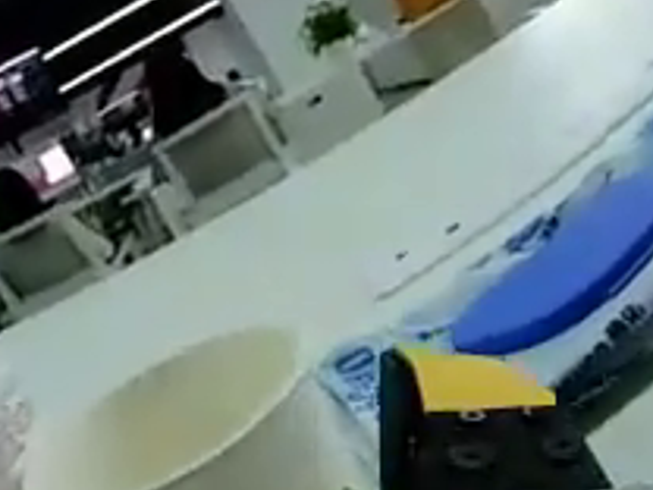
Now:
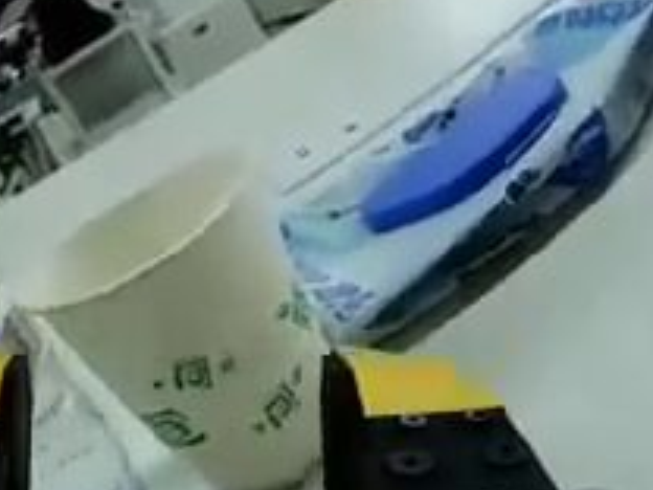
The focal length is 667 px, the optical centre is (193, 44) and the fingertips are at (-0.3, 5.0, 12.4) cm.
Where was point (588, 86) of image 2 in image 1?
out of view
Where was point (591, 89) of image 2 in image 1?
out of view
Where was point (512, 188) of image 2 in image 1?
[613, 327]
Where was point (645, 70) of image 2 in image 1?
out of view
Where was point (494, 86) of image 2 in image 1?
[602, 192]
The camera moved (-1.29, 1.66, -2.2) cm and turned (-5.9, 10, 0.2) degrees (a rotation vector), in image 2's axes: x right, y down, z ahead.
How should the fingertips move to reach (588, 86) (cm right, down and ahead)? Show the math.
Match in image 1: out of view, so can't triangulate
Estimated depth: about 23.4 cm
Right of the camera: about 15.9 cm
Down from the camera: about 1.7 cm
Offset = (right, down, depth) - fingertips = (15.9, 1.7, 23.4) - (-0.3, 5.0, 12.4) = (16.2, -3.3, 11.0) cm
Between the fingers? no
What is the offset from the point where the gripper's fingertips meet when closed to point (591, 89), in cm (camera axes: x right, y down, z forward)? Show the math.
Match in image 1: out of view, so can't triangulate
Estimated depth: about 22.7 cm
Right of the camera: about 15.6 cm
Down from the camera: about 1.8 cm
Offset = (right, down, depth) - fingertips = (15.6, 1.8, 22.7) - (-0.3, 5.0, 12.4) = (15.9, -3.2, 10.3) cm
Between the fingers? no
